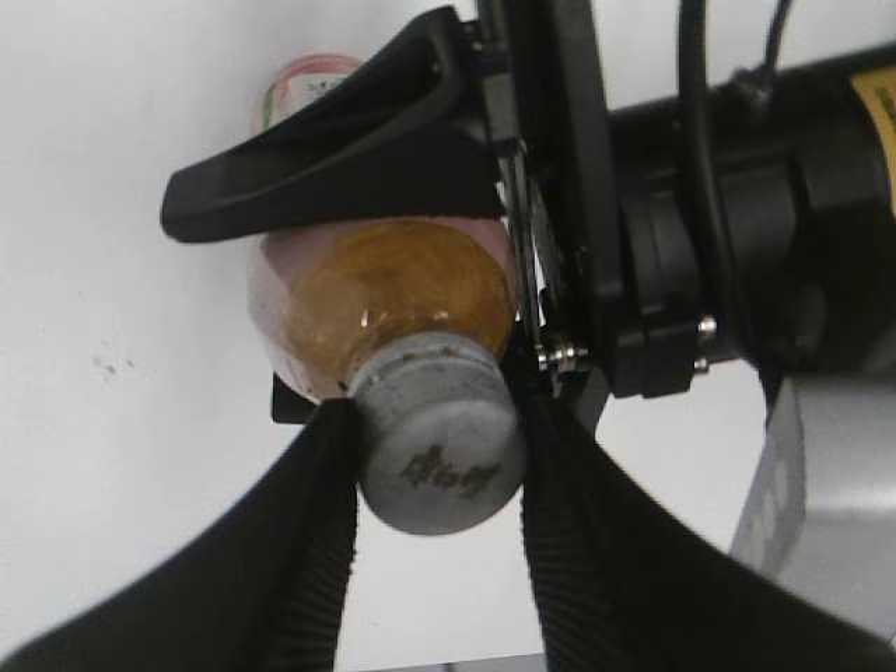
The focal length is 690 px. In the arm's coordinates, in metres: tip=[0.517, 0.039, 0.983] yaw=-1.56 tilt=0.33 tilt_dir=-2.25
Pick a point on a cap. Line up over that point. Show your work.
Cap: pixel (436, 448)
Spot straight below the gripper: (444, 454)
Offset right in the picture ~ -0.005 m
Offset up in the picture ~ 0.014 m
Picture right, in the arm's axes = (cos(yaw), sin(yaw)) = (cos(-1.56), sin(-1.56)) = (0.011, -1.000)
Picture up, in the arm's axes = (-sin(yaw), cos(yaw)) = (1.000, 0.011)
Move = offset right * picture right + offset up * picture up = -0.005 * (0.011, -1.000) + 0.014 * (1.000, 0.011) = (0.014, 0.005) m
New position = tip + move = (0.517, 0.039) + (0.014, 0.005) = (0.531, 0.044) m
Length of the move = sqrt(0.014**2 + 0.005**2) = 0.015 m
Already lined up (within 0.02 m)? 0.015 < 0.02, so yes
